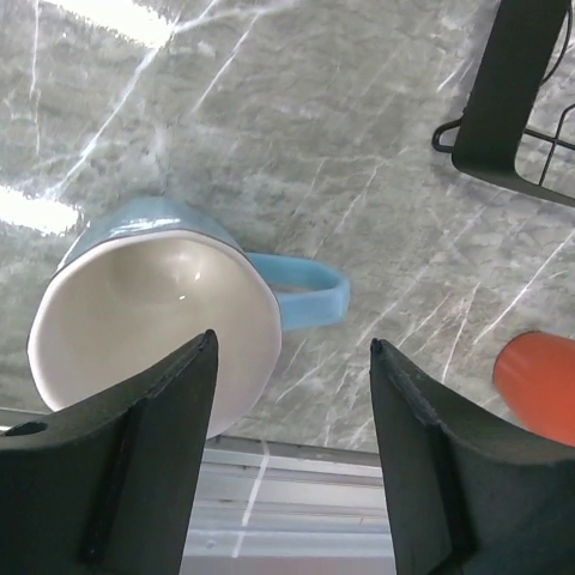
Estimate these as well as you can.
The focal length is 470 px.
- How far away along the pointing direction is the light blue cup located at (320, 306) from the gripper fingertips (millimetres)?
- 31 millimetres
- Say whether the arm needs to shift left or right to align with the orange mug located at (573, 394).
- Right
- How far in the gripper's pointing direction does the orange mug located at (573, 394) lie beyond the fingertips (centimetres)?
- 5.8 centimetres
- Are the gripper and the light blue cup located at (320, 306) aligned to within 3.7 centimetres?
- Yep
